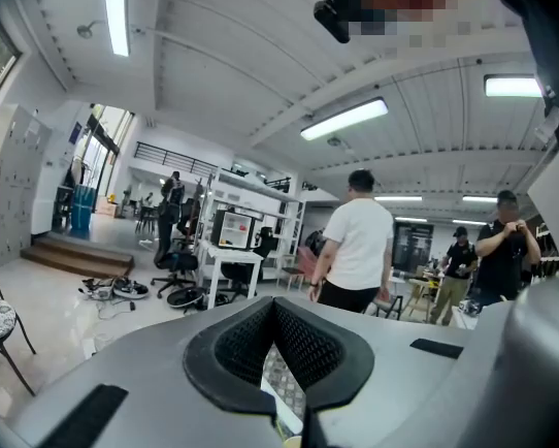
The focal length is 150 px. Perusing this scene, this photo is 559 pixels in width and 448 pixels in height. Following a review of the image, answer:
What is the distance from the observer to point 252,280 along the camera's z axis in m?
1.792

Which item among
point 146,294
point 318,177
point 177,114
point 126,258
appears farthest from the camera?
point 318,177

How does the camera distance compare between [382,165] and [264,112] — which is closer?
[264,112]

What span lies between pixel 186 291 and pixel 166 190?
2.316 meters

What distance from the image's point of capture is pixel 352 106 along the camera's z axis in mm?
1324

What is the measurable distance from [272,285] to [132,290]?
7.519 ft

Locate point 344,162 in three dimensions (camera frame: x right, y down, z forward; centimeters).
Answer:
(143.6, -132.7, 315.0)

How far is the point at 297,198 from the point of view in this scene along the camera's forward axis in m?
3.377

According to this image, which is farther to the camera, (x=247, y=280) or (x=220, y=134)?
(x=220, y=134)

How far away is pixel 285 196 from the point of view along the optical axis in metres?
3.221

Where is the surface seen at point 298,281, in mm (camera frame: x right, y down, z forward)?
(430, 1268, 3343)

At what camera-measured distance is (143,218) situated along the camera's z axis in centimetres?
332.8

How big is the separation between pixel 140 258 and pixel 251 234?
2.135 m

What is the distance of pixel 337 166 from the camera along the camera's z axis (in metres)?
3.358

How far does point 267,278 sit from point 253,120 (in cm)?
283.3

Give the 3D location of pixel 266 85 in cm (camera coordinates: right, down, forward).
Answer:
(-13.1, -169.0, 151.0)

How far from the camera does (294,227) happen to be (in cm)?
376.3

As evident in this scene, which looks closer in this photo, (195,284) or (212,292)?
(212,292)

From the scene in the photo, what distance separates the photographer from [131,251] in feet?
6.710

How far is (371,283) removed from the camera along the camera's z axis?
0.899 metres

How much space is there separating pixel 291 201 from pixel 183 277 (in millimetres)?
2630

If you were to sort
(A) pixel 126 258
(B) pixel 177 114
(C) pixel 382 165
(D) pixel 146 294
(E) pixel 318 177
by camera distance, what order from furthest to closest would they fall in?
(E) pixel 318 177 → (C) pixel 382 165 → (B) pixel 177 114 → (A) pixel 126 258 → (D) pixel 146 294

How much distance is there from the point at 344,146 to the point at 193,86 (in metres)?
2.384
